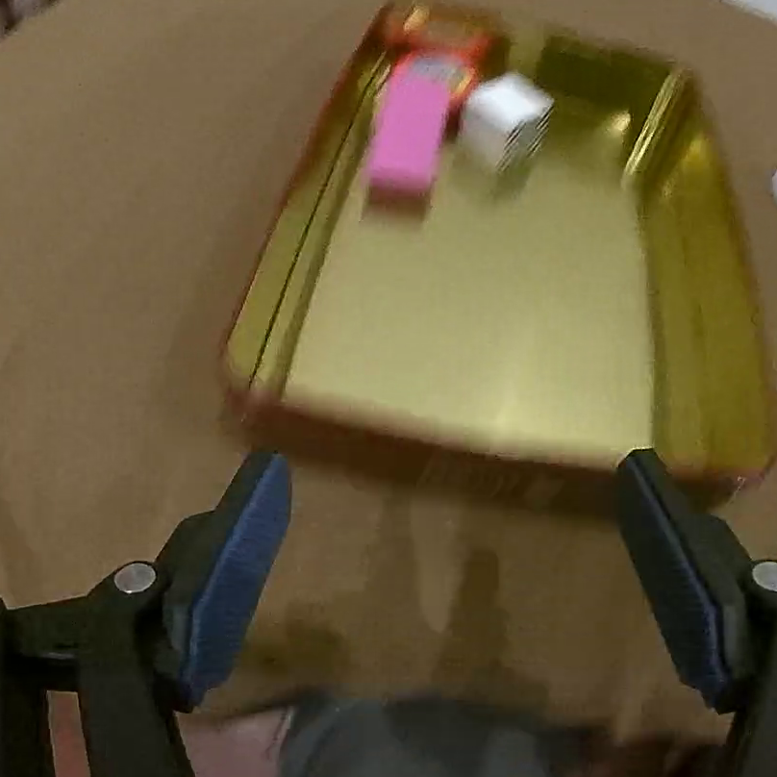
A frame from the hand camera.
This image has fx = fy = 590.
**Moving the red toffee tin at [535, 345] away from the photo's centre by pushing: which side is the pusher on, left or right?**
Left

**Bucketing x into two bins where bin 0 is the right half, which does the white cube at [506, 124] fall in, column 0 or column 1?**
Column 0

